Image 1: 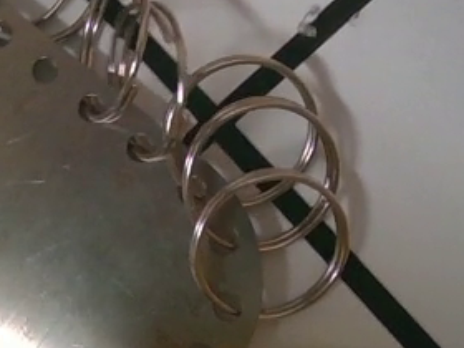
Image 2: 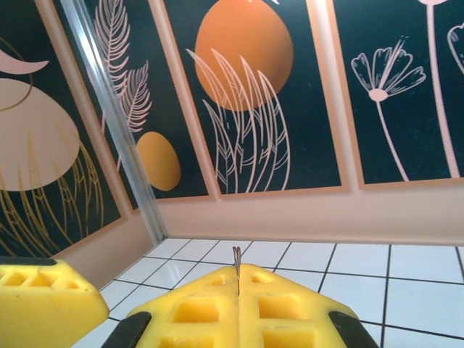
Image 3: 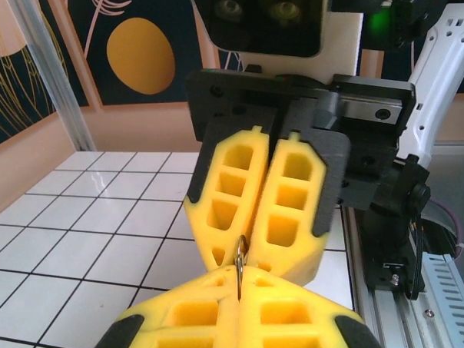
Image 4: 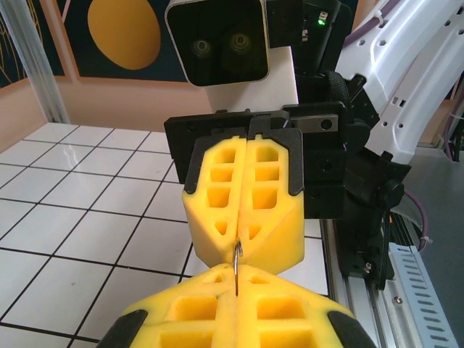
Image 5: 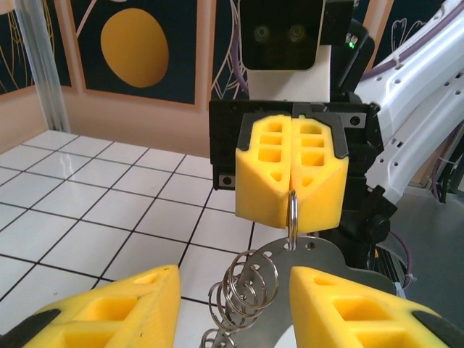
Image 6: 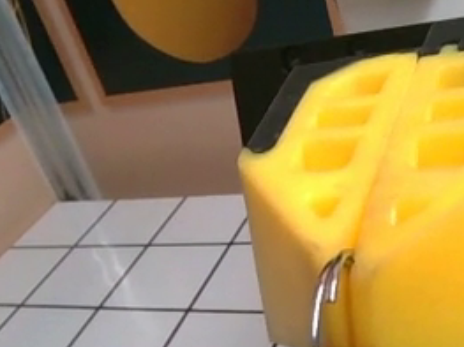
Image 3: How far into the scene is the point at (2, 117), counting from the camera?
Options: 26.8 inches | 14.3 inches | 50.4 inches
26.8 inches
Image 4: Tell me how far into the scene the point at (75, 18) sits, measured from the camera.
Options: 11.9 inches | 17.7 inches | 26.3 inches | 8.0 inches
26.3 inches
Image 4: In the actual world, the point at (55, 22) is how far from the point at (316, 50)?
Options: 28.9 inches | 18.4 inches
28.9 inches
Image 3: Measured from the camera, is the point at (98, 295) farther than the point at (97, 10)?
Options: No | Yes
No
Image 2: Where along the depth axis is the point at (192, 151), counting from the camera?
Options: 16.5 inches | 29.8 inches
29.8 inches
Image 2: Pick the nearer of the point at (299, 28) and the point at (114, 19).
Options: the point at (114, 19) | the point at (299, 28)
the point at (299, 28)
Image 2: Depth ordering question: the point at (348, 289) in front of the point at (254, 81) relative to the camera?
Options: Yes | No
Yes
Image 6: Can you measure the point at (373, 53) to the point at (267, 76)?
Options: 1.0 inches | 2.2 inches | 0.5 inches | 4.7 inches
1.0 inches
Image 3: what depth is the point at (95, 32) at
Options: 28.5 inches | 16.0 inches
28.5 inches
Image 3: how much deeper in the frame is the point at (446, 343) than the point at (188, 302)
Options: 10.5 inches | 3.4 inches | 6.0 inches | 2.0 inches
10.5 inches
